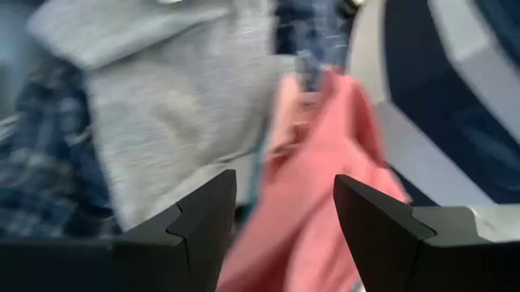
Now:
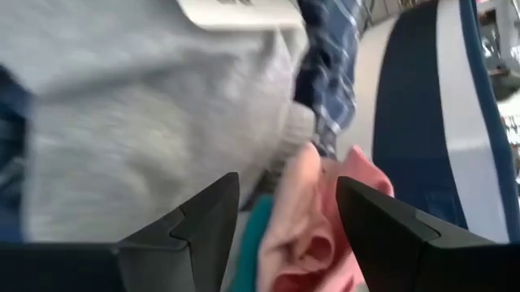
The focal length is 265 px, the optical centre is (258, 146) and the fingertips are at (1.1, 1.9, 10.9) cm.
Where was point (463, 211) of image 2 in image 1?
[498, 122]
